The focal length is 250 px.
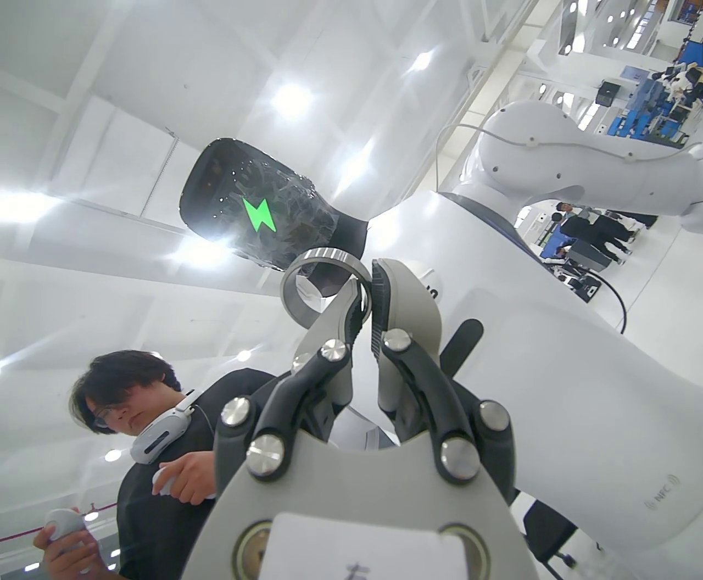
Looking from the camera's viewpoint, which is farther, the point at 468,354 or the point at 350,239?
the point at 350,239

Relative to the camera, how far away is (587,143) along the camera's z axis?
297 millimetres

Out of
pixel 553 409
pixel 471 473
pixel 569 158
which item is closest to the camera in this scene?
pixel 471 473

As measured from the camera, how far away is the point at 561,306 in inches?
9.46

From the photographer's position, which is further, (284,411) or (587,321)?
(587,321)

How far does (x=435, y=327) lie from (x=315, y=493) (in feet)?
0.213

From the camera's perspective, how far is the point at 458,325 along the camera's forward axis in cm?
24.7

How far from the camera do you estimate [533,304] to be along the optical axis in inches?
9.49

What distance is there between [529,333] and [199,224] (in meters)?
0.443

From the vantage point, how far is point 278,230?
35.8 centimetres

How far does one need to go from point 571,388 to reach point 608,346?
0.182ft

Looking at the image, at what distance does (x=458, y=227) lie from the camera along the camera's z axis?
0.278 meters

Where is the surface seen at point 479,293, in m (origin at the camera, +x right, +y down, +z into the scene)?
(0.108, 0.022, 0.248)

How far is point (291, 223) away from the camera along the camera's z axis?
14.09 inches

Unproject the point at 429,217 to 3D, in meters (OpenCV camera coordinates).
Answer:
(0.071, -0.067, 0.306)

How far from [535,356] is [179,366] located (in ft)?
13.393

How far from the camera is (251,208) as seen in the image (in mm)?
350

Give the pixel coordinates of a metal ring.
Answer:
(321, 256)
